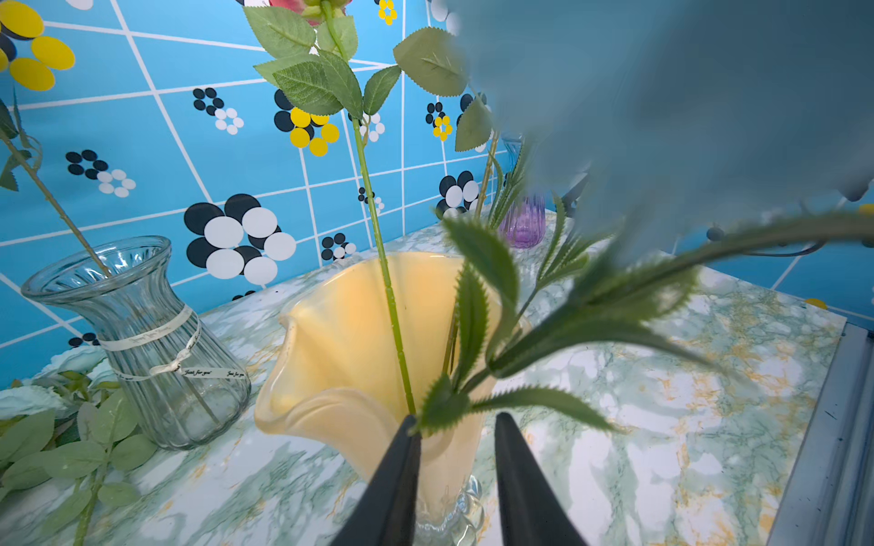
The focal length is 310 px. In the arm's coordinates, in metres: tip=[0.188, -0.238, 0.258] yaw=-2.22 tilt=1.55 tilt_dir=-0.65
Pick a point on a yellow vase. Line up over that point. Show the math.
Yellow vase: at (331, 331)
Going straight down, the gripper lands: below the picture
Error right in the picture ≈ -0.084 m
Error up in the picture ≈ 0.101 m
Picture right, in the arm's axes = (cos(yaw), sin(yaw)) = (cos(-2.22), sin(-2.22)) = (-0.605, -0.797)
Picture up, in the arm's axes = (-sin(yaw), cos(yaw)) = (0.797, -0.605)
Move = error right · picture right + error up · picture up = -0.084 · (-0.605, -0.797) + 0.101 · (0.797, -0.605) = (0.131, 0.006) m
Goal = tip + move = (0.188, -0.238) + (0.131, 0.006) = (0.319, -0.232) m
Distance to move = √(0.131² + 0.006²) = 0.131 m
Lined up before moving (within 0.02 m)? 0.131 ≥ 0.02, so no
